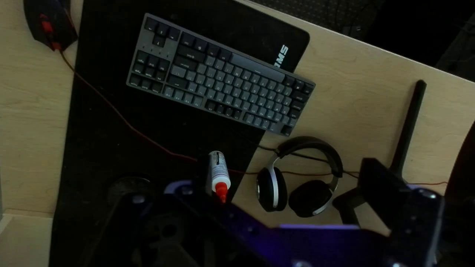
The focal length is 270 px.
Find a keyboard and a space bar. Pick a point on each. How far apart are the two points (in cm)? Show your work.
Keyboard: at (188, 69), depth ≈ 51.5 cm
Space bar: at (238, 60), depth ≈ 52.0 cm
Difference across the image ≈ 9.6 cm
Depth difference = 52.0 - 51.5 = 0.5 cm
Total distance = sqrt(difference across the image^2 + depth difference^2) = sqrt(9.6^2 + 0.5^2) = 9.6 cm
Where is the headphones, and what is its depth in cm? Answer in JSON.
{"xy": [310, 197], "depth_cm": 70.3}
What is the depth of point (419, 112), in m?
0.672
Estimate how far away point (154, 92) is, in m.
0.516
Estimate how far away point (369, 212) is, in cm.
80.7
